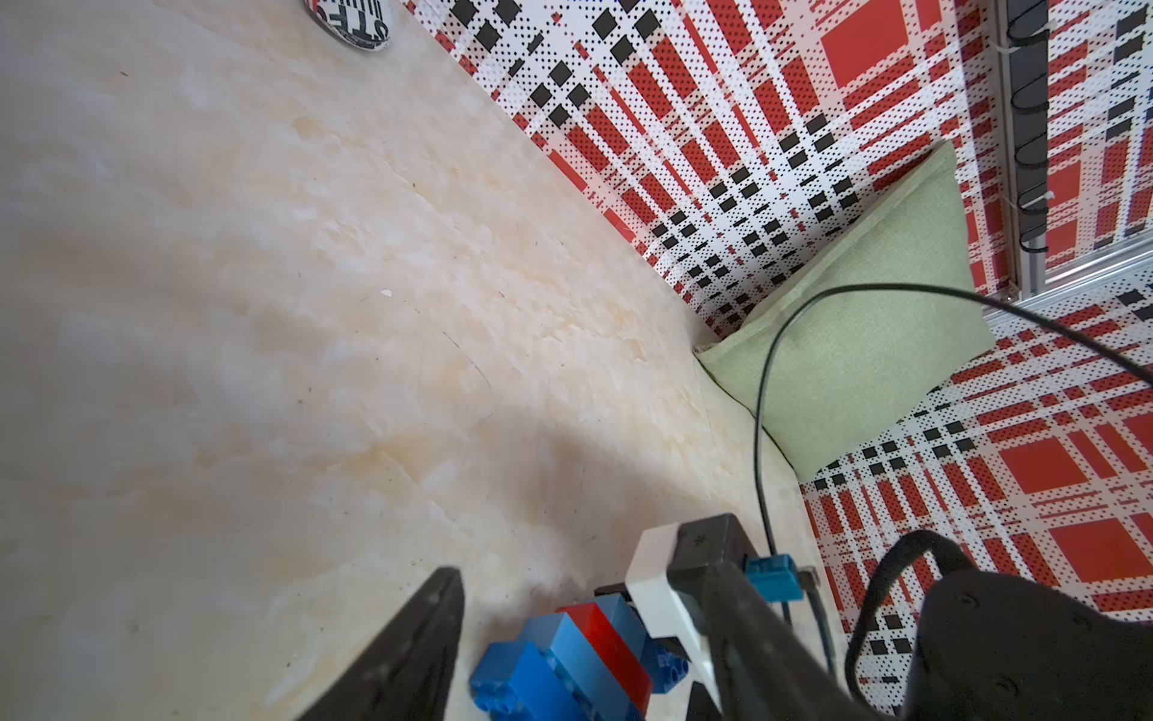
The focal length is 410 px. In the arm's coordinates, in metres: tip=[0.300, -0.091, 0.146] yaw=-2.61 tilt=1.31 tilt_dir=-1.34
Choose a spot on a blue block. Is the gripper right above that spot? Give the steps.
Blue block: pixel (550, 632)
Going straight down, the gripper lands at: (334, 647)
Error right in the image: about 0.094 m
Error up in the image: about 0.012 m
Image right, in the arm's axes = (cos(yaw), sin(yaw)) = (cos(-2.61), sin(-2.61)) = (-0.862, -0.507)
Image up, in the arm's axes = (-sin(yaw), cos(yaw)) = (0.507, -0.862)
Move = error right * image right + error up * image up = 0.094 * (-0.862, -0.507) + 0.012 * (0.507, -0.862) = (-0.075, -0.058) m
New position = tip + move = (0.300, -0.091) + (-0.075, -0.058) = (0.225, -0.149) m
Distance to move = sqrt((-0.075)^2 + (-0.058)^2) = 0.095 m
Lined up (within 0.02 m)? 0.095 >= 0.02, so no
